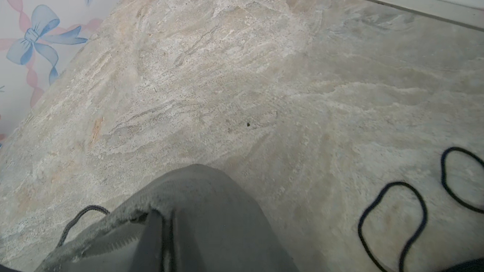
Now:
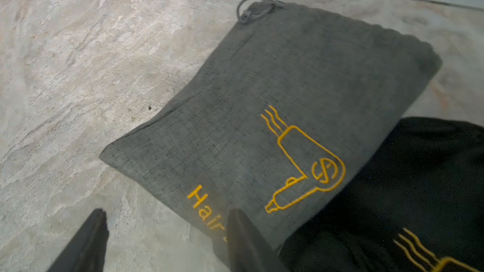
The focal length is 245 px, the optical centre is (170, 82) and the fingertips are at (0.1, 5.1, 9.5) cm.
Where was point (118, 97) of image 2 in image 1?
[218, 106]
